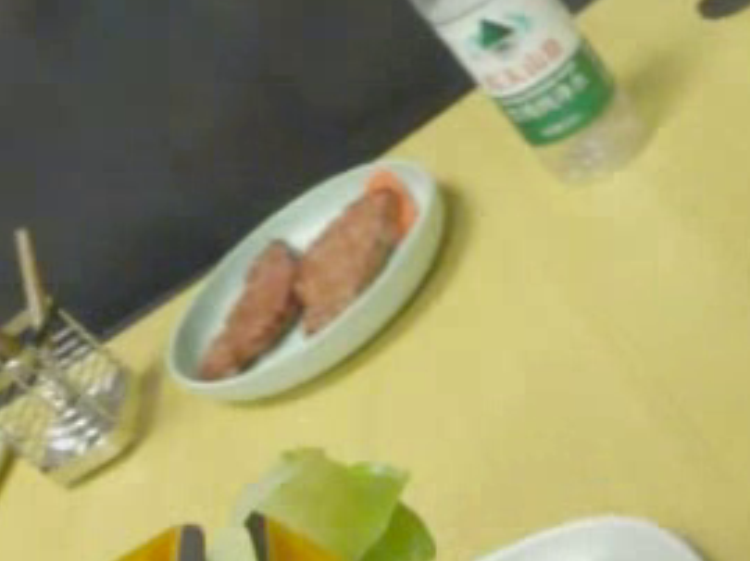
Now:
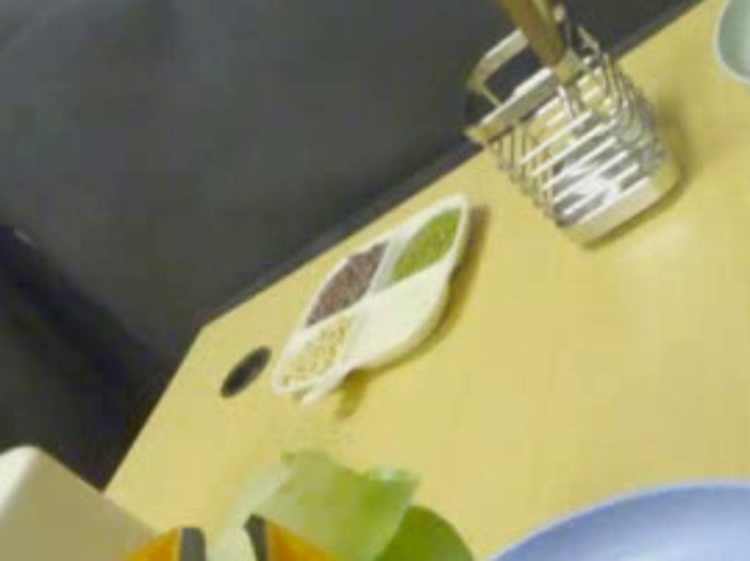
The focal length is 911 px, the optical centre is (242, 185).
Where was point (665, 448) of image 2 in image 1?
out of view
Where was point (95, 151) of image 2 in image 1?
out of view
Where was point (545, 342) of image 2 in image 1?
out of view
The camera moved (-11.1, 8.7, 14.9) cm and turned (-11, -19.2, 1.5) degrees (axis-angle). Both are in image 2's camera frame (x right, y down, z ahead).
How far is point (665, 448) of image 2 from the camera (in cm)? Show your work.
Same point in image 1: out of view, so can't triangulate
Estimated depth ≈ 32.3 cm
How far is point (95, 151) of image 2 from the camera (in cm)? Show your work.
Same point in image 1: out of view, so can't triangulate
Estimated depth ≈ 101.0 cm
